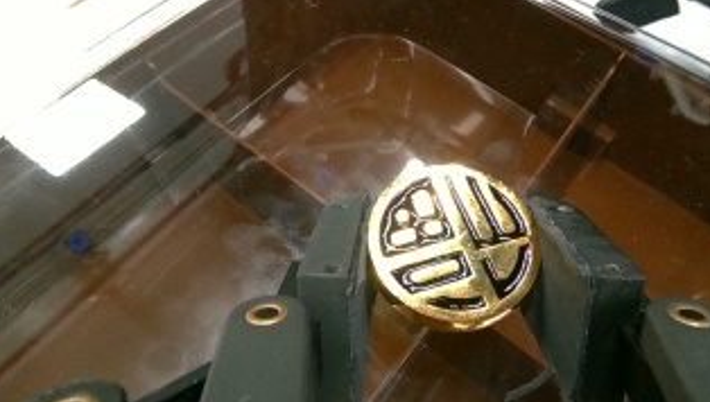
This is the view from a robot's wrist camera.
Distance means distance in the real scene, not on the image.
Report the point-to-point distance between the spot at pixel column 28, row 240 and the spot at pixel column 401, row 80. A rough figure will do.
roughly 164mm
Please report the distance between the lens and the spot at pixel column 193, row 177. A rough figure will do.
roughly 208mm
How far does the spot at pixel column 439, row 145 lie from the point of view of this shot? A rough figure will do.
roughly 223mm
The spot at pixel column 584, row 335 and the spot at pixel column 568, row 188: how much farther off is the second one? A rough figure will do.
roughly 143mm
I want the one farther from the camera, the spot at pixel column 96, row 330 or the spot at pixel column 401, row 80.
the spot at pixel column 401, row 80
Tell me the distance between the camera and the spot at pixel column 28, row 240. A rough figure will do.
roughly 176mm
